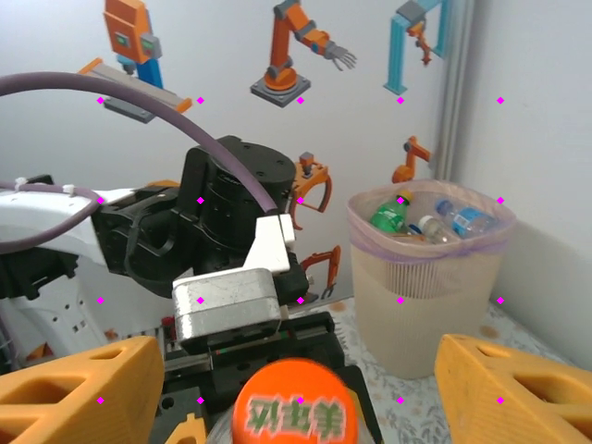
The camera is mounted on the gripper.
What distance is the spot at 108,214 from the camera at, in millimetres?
271mm
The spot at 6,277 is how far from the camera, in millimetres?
393mm
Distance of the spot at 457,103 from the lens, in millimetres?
837mm
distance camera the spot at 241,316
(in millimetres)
144mm
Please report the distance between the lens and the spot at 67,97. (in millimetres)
606mm
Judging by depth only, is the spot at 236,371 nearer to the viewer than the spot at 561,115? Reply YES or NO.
YES
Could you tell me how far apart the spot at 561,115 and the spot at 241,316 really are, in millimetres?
770mm
